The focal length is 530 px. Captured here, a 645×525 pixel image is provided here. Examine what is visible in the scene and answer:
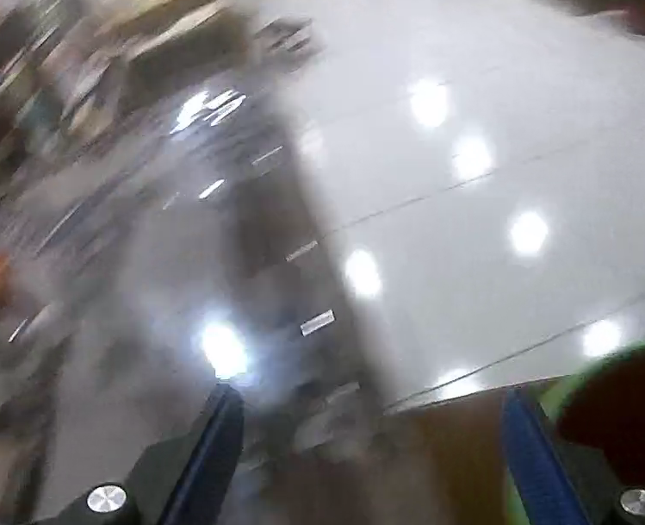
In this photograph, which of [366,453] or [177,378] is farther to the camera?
[177,378]

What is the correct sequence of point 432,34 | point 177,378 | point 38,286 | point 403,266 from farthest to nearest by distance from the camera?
1. point 432,34
2. point 403,266
3. point 38,286
4. point 177,378

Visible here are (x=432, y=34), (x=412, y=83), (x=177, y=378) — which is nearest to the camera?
(x=177, y=378)

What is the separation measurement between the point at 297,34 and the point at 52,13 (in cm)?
117.9

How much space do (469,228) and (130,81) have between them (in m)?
1.494

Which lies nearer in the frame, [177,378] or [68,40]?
[177,378]

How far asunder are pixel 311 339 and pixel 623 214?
126.0 cm

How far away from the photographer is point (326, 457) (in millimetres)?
297

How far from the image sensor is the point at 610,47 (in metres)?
1.860

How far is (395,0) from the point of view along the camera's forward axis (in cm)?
271.3

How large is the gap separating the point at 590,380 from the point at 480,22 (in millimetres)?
2343

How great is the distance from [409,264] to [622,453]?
3.267ft

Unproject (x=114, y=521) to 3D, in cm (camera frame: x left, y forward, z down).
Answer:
(3.2, 6.9, 3.9)

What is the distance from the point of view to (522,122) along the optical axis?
166.7 cm

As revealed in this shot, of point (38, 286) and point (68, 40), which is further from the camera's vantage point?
point (68, 40)

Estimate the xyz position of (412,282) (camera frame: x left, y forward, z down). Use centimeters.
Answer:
(-23.1, 134.4, 5.1)

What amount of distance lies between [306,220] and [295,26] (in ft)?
7.205

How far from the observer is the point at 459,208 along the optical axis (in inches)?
58.12

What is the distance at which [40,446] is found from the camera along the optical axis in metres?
0.363

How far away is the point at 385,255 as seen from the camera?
1.428 metres

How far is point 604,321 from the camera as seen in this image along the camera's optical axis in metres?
1.099

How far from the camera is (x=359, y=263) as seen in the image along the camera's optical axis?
1.436 meters

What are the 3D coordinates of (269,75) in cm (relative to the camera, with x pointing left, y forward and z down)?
(26.5, 241.6, -88.8)
